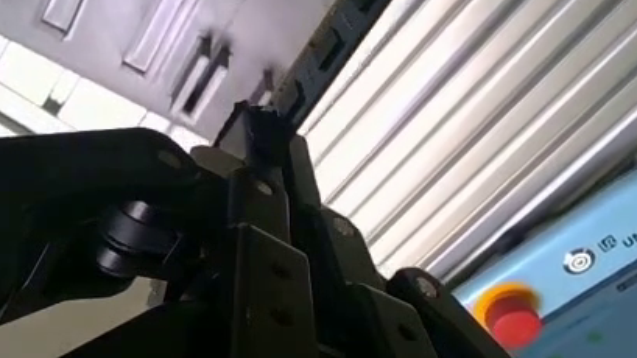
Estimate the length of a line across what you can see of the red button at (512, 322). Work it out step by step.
Real span ≈ 3.1 cm
Edges: (500, 297), (524, 346)
Span in pixels = √((524 - 500)² + (346 - 297)²) = 55 px
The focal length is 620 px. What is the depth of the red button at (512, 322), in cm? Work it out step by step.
Depth = focal length × real span / span in pixels = 620 × 3.1 / 55 = 34.9 cm
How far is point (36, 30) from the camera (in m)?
0.303
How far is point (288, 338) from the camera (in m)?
0.079
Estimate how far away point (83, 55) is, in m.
0.309
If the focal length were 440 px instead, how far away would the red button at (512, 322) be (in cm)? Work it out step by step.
Depth = focal length × real span / span in pixels = 440 × 3.1 / 55 = 24.8 cm
